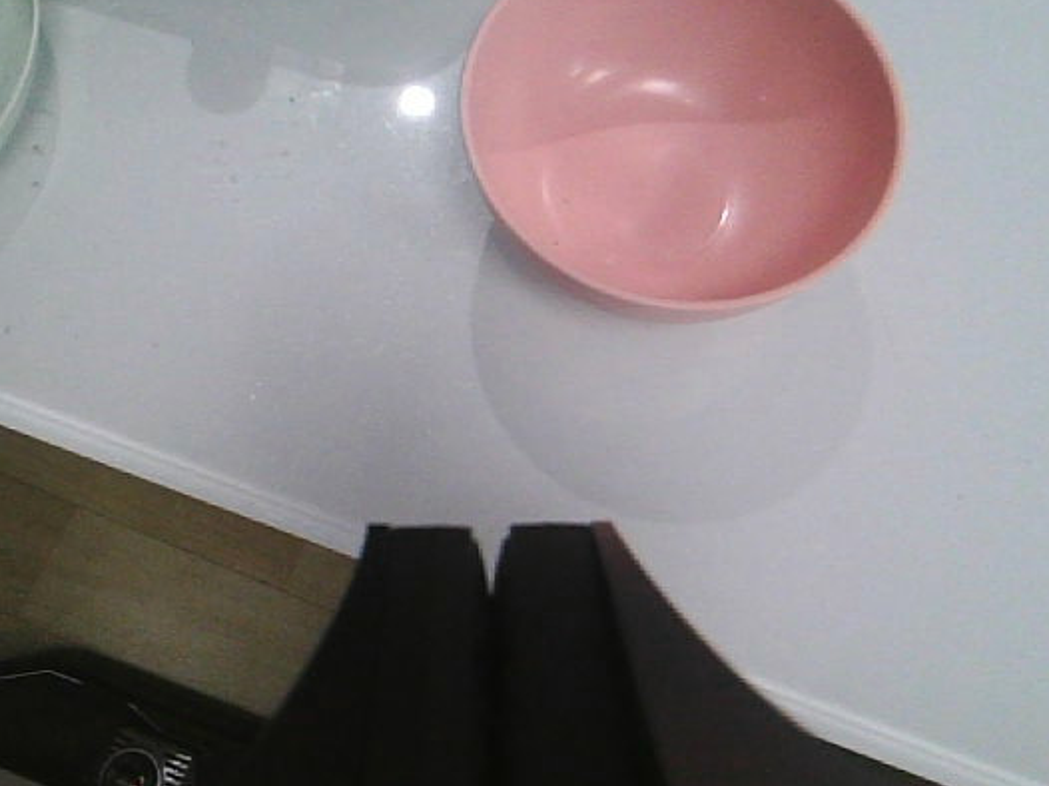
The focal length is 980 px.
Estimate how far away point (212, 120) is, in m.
0.36
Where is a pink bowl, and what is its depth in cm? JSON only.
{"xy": [685, 126], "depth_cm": 34.7}
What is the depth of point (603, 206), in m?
0.34
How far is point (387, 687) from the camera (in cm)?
8.1
